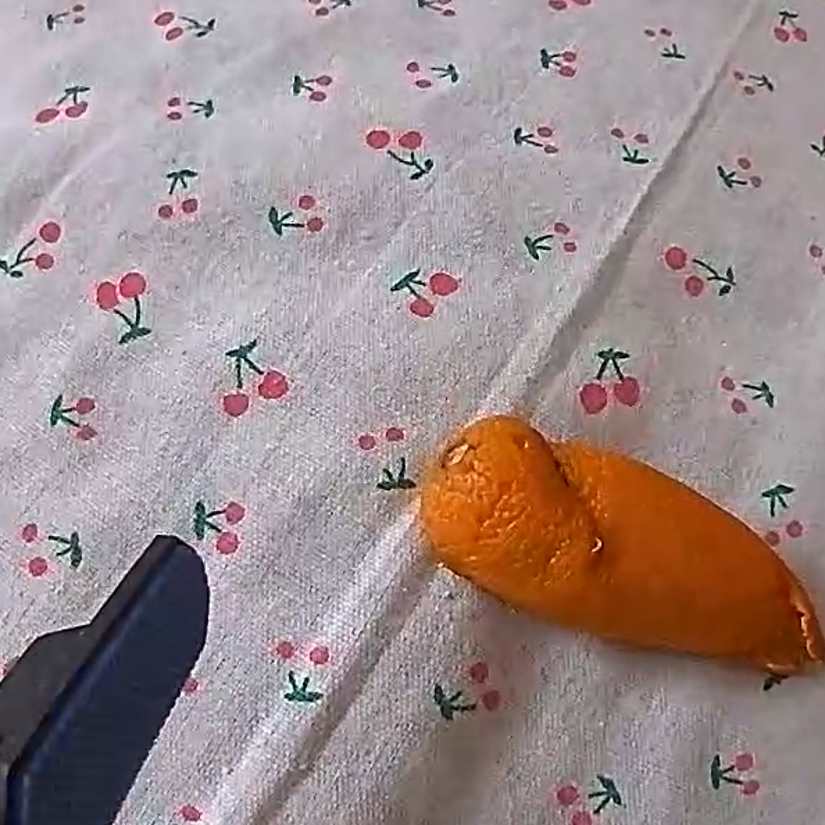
- Could you tell me the width of the orange peel?
- 1.3 in.
- Range to the cherry-print tablecloth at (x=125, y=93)?
- 8.1 in.
- In the actual world, the orange peel at (x=611, y=559) is how far from the cherry-print tablecloth?
- 6.6 in.
